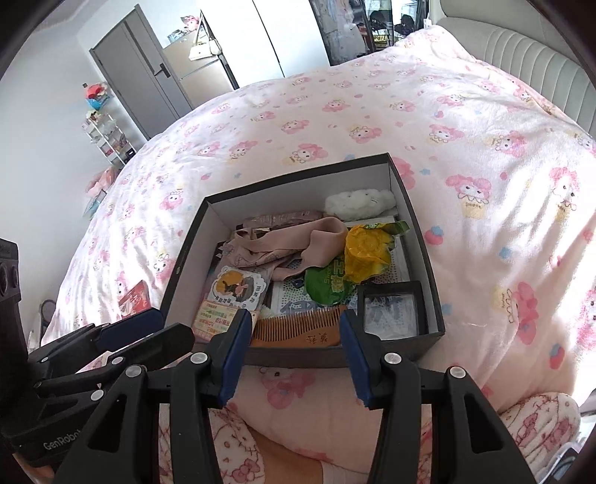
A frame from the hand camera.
Q: depth of the spot at [289, 355]
Give it in inches. Round it.
A: 8 inches
Q: If I'm looking through this camera, how far away is the spot at [219, 387]? Give it in inches. Round it.
A: 3 inches
Q: Find the distance between the spot at [194, 419] and the camera. Give it in inches. Round it.
A: 2 inches
Q: Of the two, the spot at [479, 251] and the spot at [108, 330], which is closest to the camera?
A: The spot at [108, 330]
Q: Distance of the spot at [225, 74] from the lens? Give it in inches. Round it.
A: 58 inches
Q: dist the spot at [225, 74] to the spot at [219, 387]? Give it in inches. Round it.
A: 87 inches
Q: Quick one: depth of the spot at [290, 256]? Give it in inches. Round it.
A: 12 inches
Q: How much distance lies between the spot at [108, 330] and the spot at [194, 419], point to point? Give it in inches. Round it.
A: 5 inches
